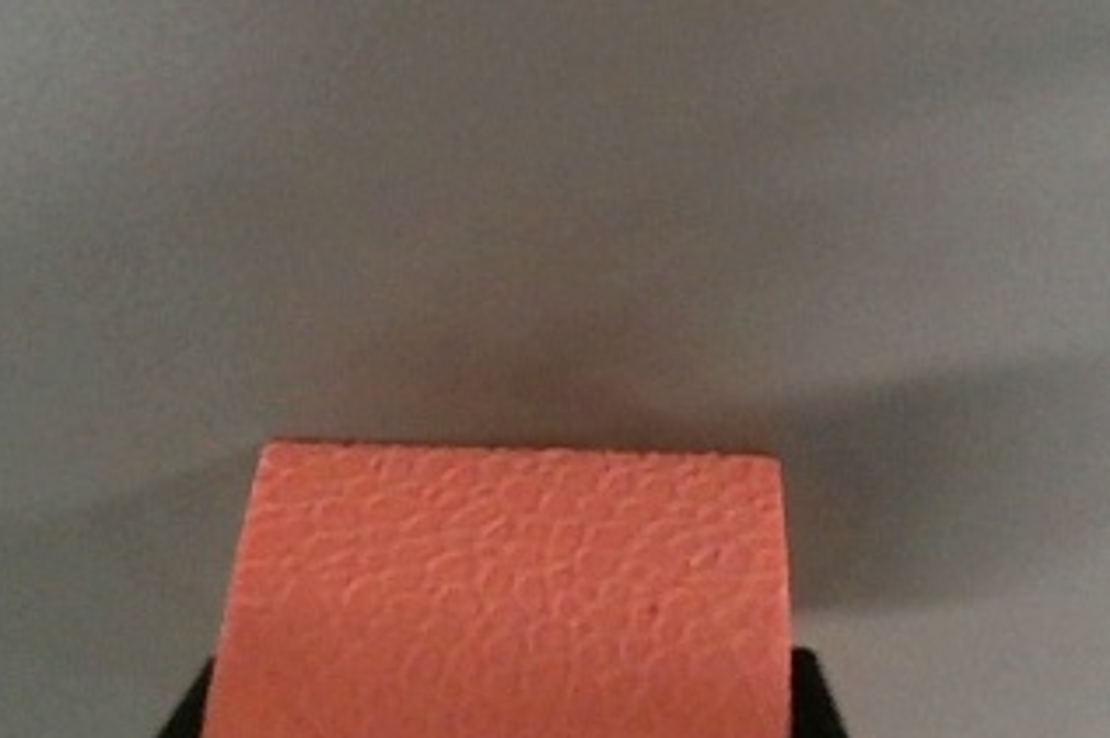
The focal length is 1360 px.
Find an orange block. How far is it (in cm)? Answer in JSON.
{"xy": [498, 715], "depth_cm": 13.2}
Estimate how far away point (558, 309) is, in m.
0.139
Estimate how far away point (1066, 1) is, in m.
0.116
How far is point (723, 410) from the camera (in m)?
0.148
